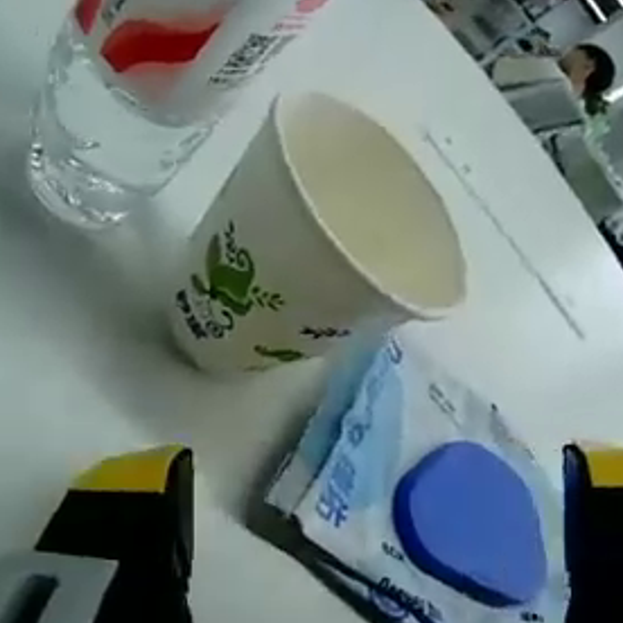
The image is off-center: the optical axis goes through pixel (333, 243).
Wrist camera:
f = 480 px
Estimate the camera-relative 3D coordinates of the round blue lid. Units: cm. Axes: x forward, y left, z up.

(17.8, -3.0, -10.9)

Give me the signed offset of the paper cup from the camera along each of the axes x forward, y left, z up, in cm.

(10.2, 0.9, 0.3)

